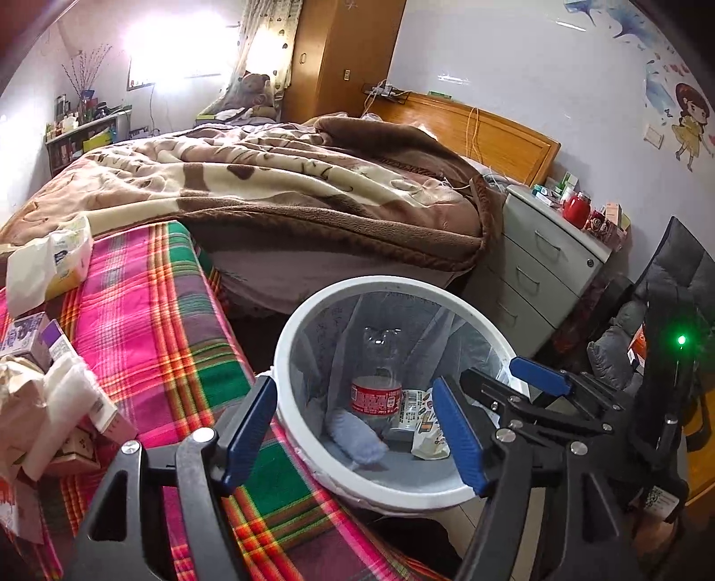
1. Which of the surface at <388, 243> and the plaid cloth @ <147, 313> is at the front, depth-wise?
plaid cloth @ <147, 313>
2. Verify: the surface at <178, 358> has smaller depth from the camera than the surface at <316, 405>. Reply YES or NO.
YES.
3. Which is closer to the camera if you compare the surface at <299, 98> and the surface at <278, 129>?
surface at <278, 129>
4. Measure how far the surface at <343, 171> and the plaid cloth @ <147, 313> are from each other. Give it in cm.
58.6
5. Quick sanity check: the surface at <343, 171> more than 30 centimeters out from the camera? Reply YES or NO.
YES.
